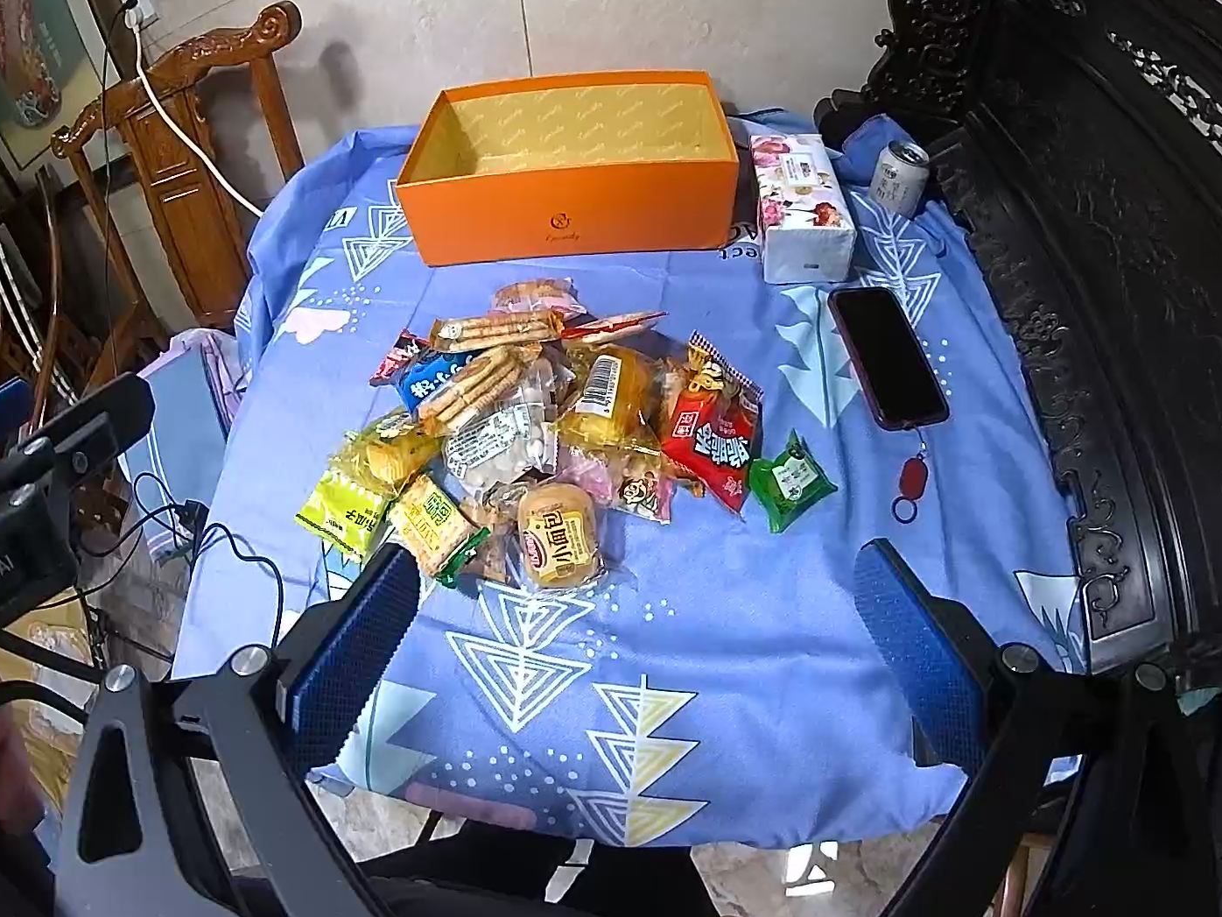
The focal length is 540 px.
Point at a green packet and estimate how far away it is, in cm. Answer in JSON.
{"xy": [790, 483], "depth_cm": 39.4}
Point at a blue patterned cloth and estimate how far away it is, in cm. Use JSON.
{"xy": [712, 692], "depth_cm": 33.8}
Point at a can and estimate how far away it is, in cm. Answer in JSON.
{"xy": [901, 170], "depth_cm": 54.6}
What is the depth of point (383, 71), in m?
0.623
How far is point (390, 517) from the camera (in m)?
0.397
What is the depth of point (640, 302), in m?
0.532
